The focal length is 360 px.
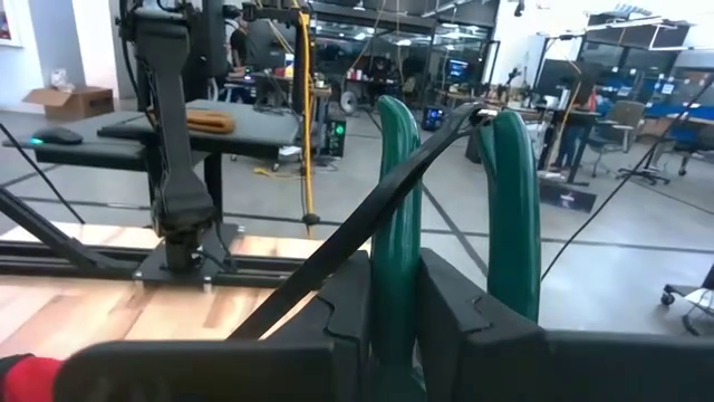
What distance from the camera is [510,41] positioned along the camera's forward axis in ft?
17.642

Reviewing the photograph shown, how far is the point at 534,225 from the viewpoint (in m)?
0.094

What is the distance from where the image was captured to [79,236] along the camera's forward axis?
2.284 ft

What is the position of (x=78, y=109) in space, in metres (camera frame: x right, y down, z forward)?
(-3.605, -1.219, 4.685)

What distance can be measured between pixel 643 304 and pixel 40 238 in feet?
9.724

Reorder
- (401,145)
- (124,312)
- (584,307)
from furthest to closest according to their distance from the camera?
(584,307) → (124,312) → (401,145)

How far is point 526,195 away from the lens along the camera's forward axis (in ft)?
0.308

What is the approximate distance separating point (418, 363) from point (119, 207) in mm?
3070

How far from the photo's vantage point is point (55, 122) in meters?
4.441

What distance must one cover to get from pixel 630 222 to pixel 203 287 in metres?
4.293

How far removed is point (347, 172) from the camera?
13.523 ft

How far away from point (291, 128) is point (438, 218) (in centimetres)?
226.2

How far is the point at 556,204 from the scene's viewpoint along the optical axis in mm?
3887

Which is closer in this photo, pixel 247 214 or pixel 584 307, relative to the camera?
pixel 584 307

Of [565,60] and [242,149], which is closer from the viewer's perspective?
[242,149]

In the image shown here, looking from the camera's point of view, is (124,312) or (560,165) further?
(560,165)

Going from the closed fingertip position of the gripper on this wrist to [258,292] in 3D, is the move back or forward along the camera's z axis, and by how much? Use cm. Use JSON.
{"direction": "forward", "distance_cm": 49.5}

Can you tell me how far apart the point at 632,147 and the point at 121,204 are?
21.086 ft

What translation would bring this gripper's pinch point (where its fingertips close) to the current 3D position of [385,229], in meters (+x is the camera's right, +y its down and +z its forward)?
(-0.002, -0.012, -0.016)

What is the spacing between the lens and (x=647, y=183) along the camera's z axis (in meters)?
5.190

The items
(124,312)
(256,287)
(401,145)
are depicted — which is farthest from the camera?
(256,287)

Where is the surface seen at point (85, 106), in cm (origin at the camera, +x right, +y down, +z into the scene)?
(-362.5, -130.2, 483.0)

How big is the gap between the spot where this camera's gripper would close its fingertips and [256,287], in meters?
0.549

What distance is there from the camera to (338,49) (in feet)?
19.483

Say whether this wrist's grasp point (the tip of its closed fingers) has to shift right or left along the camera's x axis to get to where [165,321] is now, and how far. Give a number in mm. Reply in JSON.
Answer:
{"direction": "left", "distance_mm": 282}

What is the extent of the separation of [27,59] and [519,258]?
6.461 m

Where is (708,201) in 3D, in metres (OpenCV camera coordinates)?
(4.584, -0.020, 4.618)
